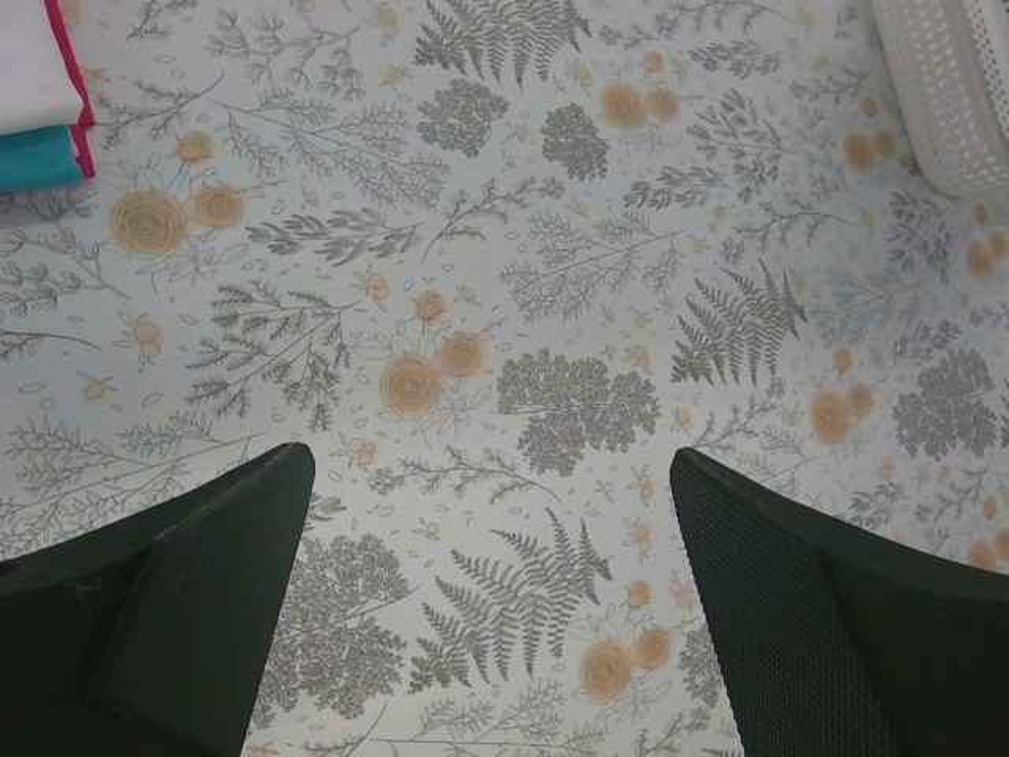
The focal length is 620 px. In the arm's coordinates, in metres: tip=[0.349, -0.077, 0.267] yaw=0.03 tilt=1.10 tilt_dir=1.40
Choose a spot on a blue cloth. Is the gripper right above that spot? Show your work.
Blue cloth: pixel (37, 158)
Where the gripper would land: (339, 480)
Error right in the picture: about -0.162 m
Error up in the picture: about 0.152 m
Picture right, in the arm's axes = (cos(yaw), sin(yaw)) = (cos(0.03), sin(0.03)) = (1.000, 0.030)
Picture up, in the arm's axes = (-sin(yaw), cos(yaw)) = (-0.030, 1.000)
Move = error right * picture right + error up * picture up = -0.162 * (1.000, 0.030) + 0.152 * (-0.030, 1.000) = (-0.167, 0.147) m
Target = tip + move = (0.349, -0.077) + (-0.167, 0.147) = (0.182, 0.070) m
Distance to move = sqrt((-0.167)^2 + 0.147^2) = 0.222 m
Lined up (within 0.02 m)? 0.222 >= 0.02, so no
